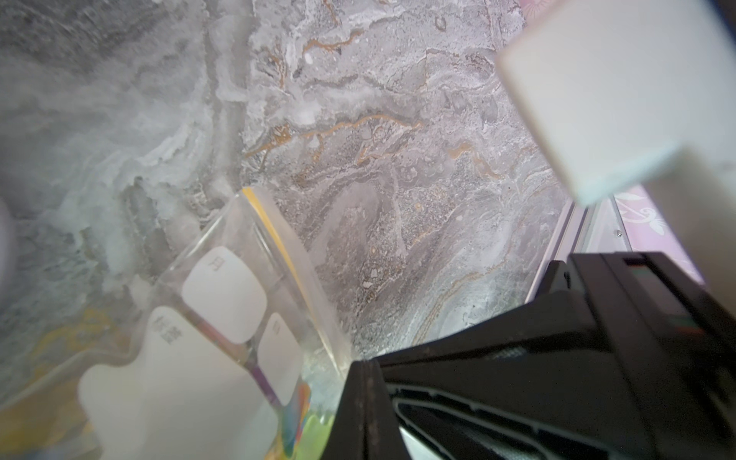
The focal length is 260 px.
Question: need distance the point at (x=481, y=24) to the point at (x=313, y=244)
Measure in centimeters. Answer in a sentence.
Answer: In the real scene, the point at (x=481, y=24) and the point at (x=313, y=244) are separated by 24.2cm, point to point.

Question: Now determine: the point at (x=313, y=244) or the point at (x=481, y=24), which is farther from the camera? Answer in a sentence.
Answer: Ranking the point at (x=313, y=244) and the point at (x=481, y=24) by depth, the farther comes out as the point at (x=481, y=24).

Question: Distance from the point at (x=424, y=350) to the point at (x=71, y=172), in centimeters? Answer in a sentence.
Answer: The straight-line distance between the point at (x=71, y=172) and the point at (x=424, y=350) is 13.5cm.

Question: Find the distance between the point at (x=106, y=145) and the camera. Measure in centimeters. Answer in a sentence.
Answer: In camera coordinates, the point at (x=106, y=145) has a depth of 9.2cm.

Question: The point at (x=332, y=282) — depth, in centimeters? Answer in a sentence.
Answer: From the viewpoint of this photo, the point at (x=332, y=282) is 13.5cm away.

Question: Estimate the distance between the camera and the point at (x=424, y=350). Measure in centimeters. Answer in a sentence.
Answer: The depth of the point at (x=424, y=350) is 9.5cm.

